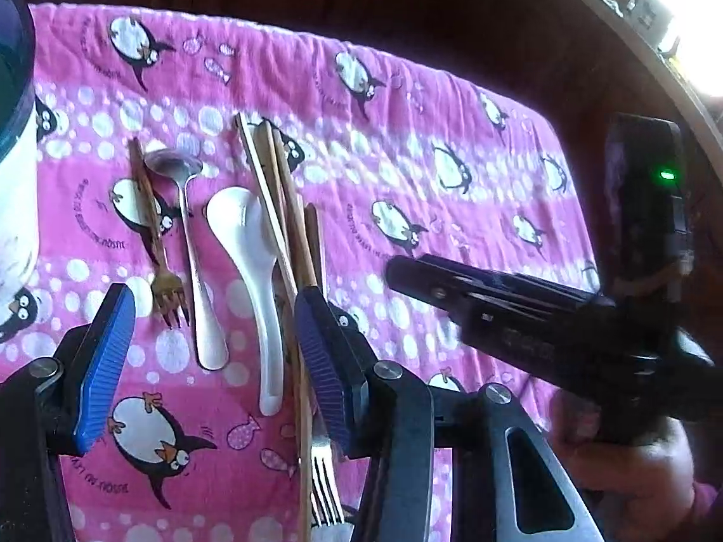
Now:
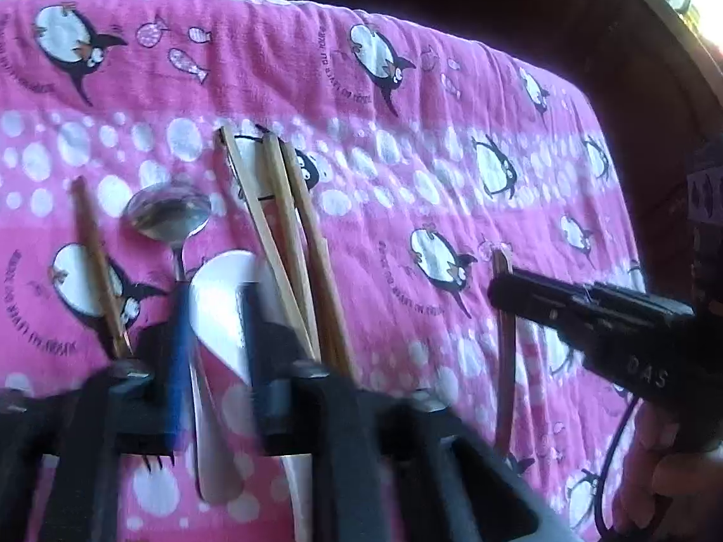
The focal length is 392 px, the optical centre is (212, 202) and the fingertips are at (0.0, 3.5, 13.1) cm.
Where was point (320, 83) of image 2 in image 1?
[311, 92]
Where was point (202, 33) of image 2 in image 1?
[229, 48]
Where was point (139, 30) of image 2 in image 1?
[185, 42]
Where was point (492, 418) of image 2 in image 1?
[441, 348]
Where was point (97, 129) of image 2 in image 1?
[149, 107]
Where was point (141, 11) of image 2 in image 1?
[187, 29]
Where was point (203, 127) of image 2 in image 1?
[224, 114]
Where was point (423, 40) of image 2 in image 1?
[394, 66]
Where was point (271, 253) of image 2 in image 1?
[268, 201]
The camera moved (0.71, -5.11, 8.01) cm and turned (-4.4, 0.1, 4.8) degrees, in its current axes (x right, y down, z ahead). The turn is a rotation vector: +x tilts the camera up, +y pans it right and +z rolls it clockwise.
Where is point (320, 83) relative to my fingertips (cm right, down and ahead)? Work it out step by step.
Match in image 1: (311, 92)
Lens distortion: too large to triangulate
Estimated depth: about 22.5 cm
Right of the camera: about 6.6 cm
Down from the camera: about -7.2 cm
From the fingertips = (right, down, depth) - fingertips = (6.6, -7.2, 22.5) - (0.0, 3.5, 13.1) = (6.6, -10.7, 9.4) cm
Would the fingertips close on that exact spot? no
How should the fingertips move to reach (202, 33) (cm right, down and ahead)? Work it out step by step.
Match in image 1: (229, 48)
Lens distortion: small
Without the rotation = (229, 48) rotated by (4.4, -0.1, -4.8) degrees = (214, 11)
Parallax in y = 11 - 33 = -22 px
Pixels from centre = 11 - 202 = -191 px
Depth = (focal length * move down - pixels from centre * move ahead) / parallax = (392 * (-5.11) - (-191) * 8.01) / (-22) = (-2003.12 - (-1529.91)) / (-22) = -473.21 / (-22) = 21.5 cm
Right of the camera: about -0.6 cm
Down from the camera: about -9.9 cm
From the fingertips = (right, down, depth) - fingertips = (-0.6, -9.9, 21.5) - (0.0, 3.5, 13.1) = (-0.6, -13.4, 8.4) cm
Would the fingertips close on that exact spot? no
